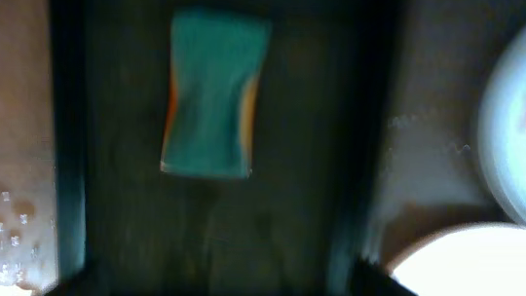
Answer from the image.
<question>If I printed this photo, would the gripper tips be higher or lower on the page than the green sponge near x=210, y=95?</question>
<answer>lower</answer>
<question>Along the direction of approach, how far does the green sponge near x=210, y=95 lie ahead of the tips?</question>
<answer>13.6 centimetres</answer>
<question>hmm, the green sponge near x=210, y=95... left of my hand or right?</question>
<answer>left</answer>
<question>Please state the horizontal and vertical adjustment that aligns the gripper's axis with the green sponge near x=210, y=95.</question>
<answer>left by 1.3 centimetres, up by 2.0 centimetres</answer>
